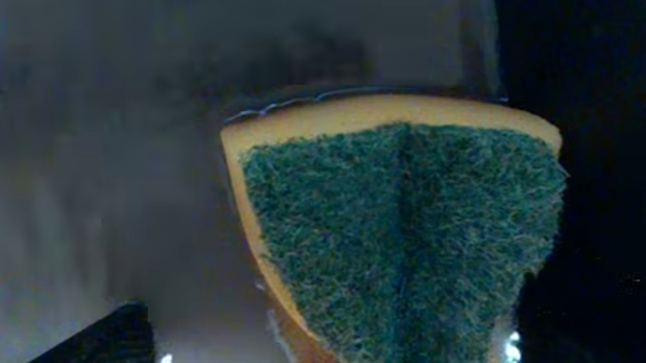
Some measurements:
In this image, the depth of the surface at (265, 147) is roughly 0.067 m.
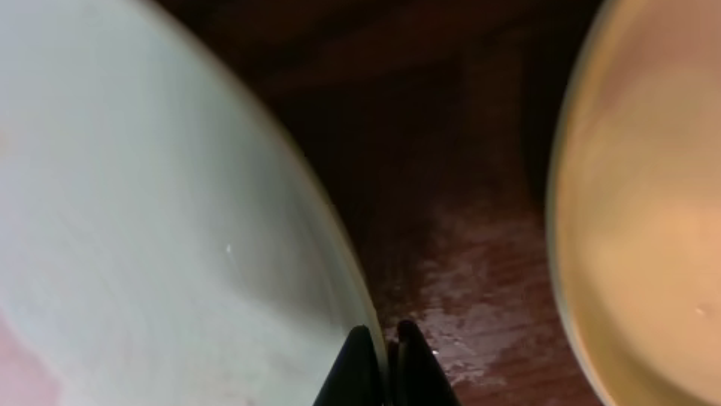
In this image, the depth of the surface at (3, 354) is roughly 0.151 m.
